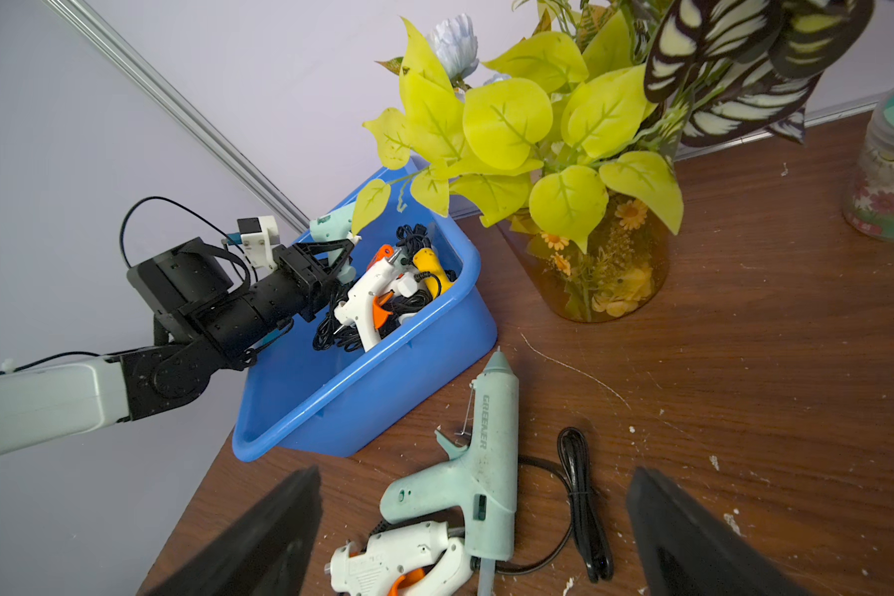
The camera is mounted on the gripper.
Query: Given a maximum fingertip travel of 400 millimetres, is the white glue gun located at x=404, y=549 out of reach of the gripper?
[A] No [B] Yes
Result: [A] No
Query: In the image, does the blue storage box located at x=322, y=402 appear to the left of the gripper?
[A] Yes [B] No
Result: [A] Yes
Query: Tell me whether the blue storage box located at x=322, y=402 needs to go down or up in the image to reach the white glue gun.
[A] up [B] down
Result: [B] down
